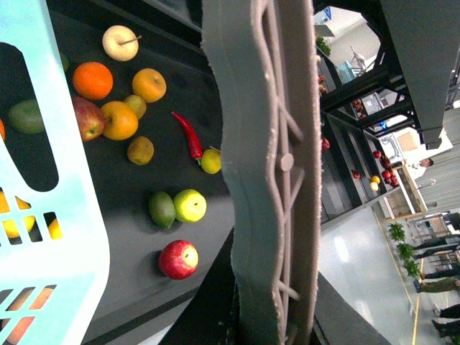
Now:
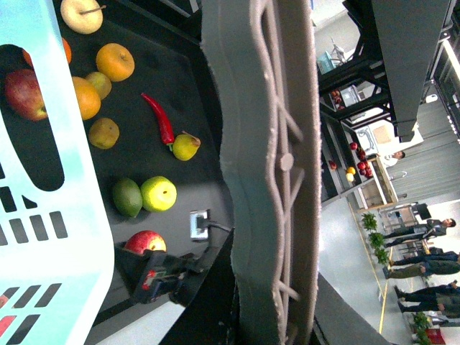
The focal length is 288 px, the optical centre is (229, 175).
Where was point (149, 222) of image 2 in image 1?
[182, 232]
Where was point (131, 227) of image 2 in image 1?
[166, 237]
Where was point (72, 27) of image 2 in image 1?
[112, 56]
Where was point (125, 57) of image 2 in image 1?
[158, 80]
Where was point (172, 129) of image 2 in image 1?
[200, 145]
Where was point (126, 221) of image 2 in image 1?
[161, 231]
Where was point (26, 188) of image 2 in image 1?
moved
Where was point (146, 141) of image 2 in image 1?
[177, 157]
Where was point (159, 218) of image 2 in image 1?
[191, 228]
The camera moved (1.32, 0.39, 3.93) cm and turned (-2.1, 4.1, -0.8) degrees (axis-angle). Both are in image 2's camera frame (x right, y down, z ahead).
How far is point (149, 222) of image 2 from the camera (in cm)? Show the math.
Same point in image 1: (182, 232)
Lens distortion: small
Without the rotation = (182, 232) rotated by (2.1, -4.1, 0.8) degrees = (160, 221)
Shift in x = 160 - 149 = 11 px
Pixels from centre = 160 - 229 = -69 px
Depth = (focal length * move right - pixels from centre * move ahead) / shift = (288 * 1.32 - (-69) * 3.93) / 11 = (380.16 - (-271.17)) / 11 = 651.33 / 11 = 59.2 cm
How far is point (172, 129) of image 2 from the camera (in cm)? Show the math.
Same point in image 1: (200, 145)
Lens distortion: small
Without the rotation = (200, 145) rotated by (2.1, -4.1, 0.8) degrees = (179, 133)
Shift in x = 179 - 172 = 7 px, too small to triangulate
Estimated depth: about 73.8 cm
